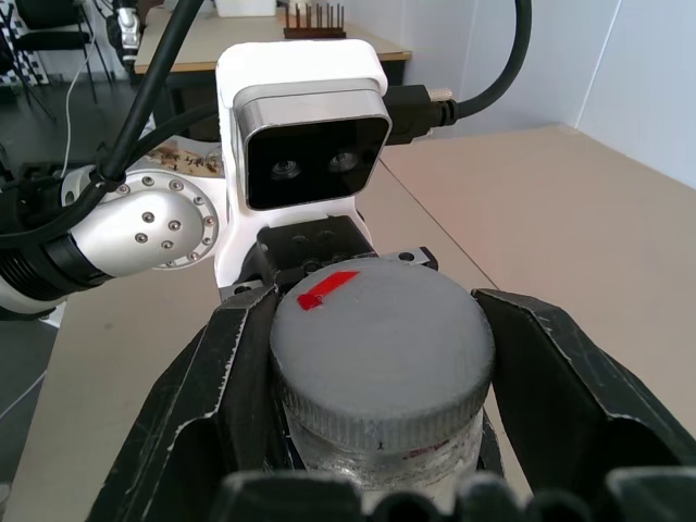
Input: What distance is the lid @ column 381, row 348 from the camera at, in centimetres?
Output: 8.2 centimetres
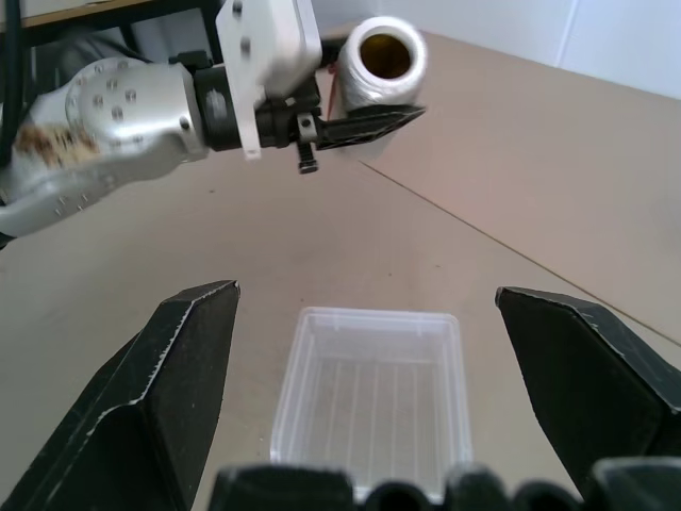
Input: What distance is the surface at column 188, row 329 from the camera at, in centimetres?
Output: 7.2 centimetres
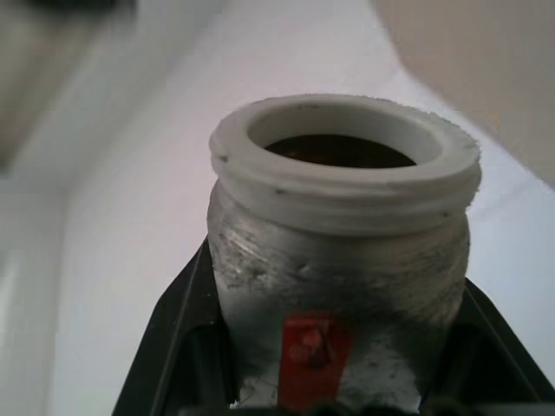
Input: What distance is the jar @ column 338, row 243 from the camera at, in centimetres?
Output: 5.2 centimetres
